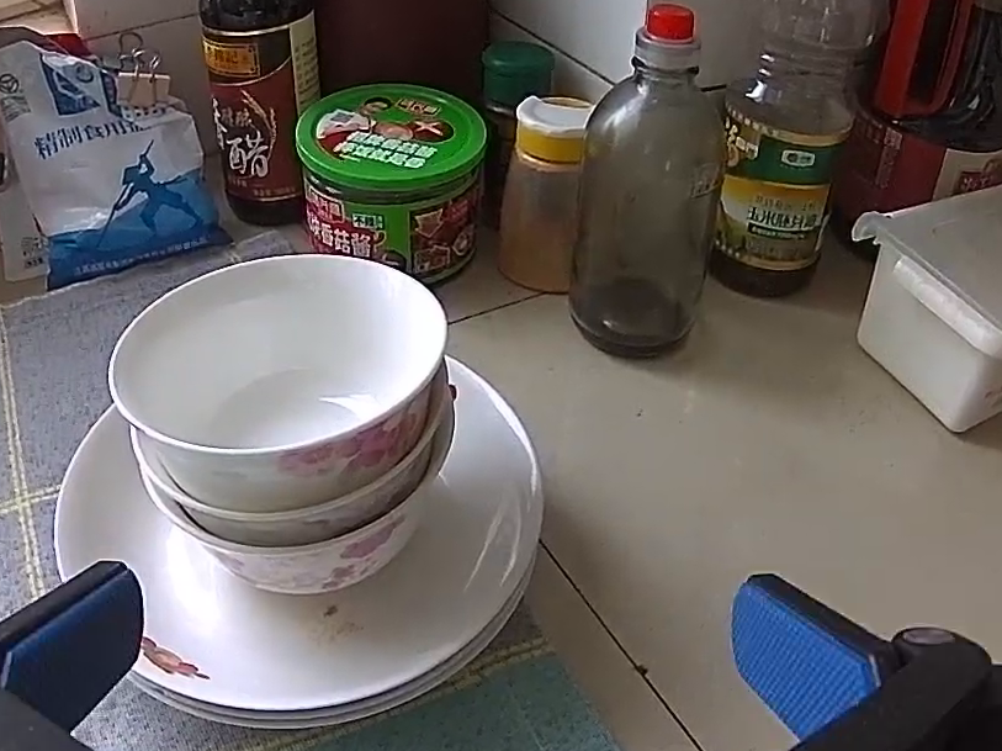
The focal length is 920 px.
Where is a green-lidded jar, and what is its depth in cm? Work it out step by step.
Position in the image: (393, 160)
Edges: (302, 170), (479, 191)
Size in the image = √((479 - 302)² + (191 - 170)²) = 178 px
True size ≈ 9.3 cm
Depth = focal length · true size / size in the image = 920 · 9.3 / 178 = 48.1 cm
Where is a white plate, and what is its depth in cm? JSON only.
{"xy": [270, 650], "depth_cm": 30.9}
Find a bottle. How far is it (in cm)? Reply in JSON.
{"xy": [256, 15], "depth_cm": 47.8}
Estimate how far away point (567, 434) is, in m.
0.417
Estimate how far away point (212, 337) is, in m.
0.323
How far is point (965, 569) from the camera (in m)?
0.349
